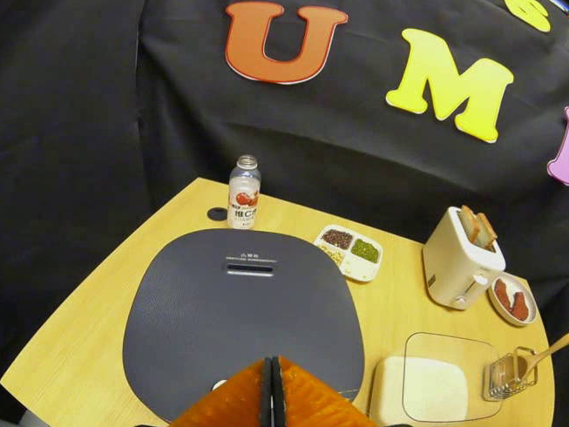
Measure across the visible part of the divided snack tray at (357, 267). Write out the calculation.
True size ~ 15.3 cm
Opposite edges: (316, 236), (378, 267)
Size in pixels = sqrt((378 - 316)**2 + (267 - 236)**2) = 69 px
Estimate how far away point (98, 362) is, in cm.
31.6
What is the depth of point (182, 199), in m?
0.681
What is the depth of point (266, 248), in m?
0.307
